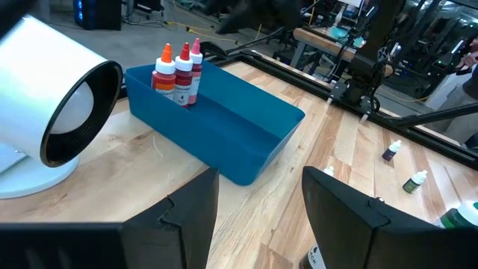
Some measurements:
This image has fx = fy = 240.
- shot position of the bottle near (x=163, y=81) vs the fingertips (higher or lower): higher
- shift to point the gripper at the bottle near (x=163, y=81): left by 12.6 cm and up by 1.1 cm
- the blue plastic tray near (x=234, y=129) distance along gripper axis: 32.7 cm
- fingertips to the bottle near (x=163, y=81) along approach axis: 26.6 cm
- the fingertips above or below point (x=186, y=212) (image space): above
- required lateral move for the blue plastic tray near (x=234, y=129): left
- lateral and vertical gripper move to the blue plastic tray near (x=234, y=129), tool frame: left by 2.2 cm and down by 8.5 cm
